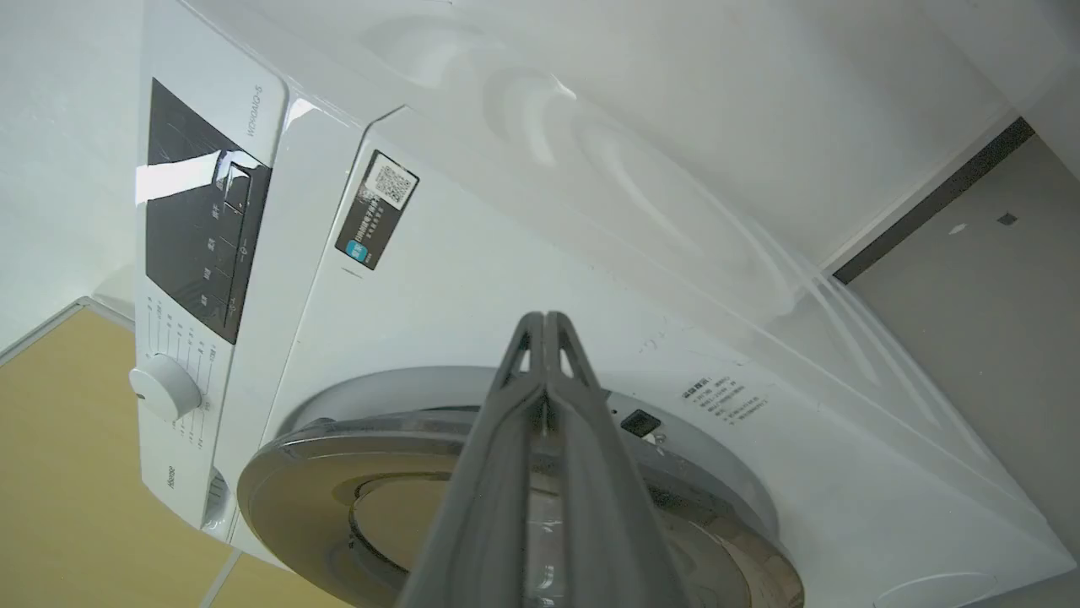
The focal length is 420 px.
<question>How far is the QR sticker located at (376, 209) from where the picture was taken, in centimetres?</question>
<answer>21.7 centimetres.</answer>
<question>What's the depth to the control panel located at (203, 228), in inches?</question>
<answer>9.8 inches.</answer>
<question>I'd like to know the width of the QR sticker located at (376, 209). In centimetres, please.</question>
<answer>2.6 centimetres.</answer>
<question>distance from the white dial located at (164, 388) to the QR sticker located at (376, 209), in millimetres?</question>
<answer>265 millimetres.</answer>
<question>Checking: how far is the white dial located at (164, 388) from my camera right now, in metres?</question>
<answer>0.321 metres.</answer>
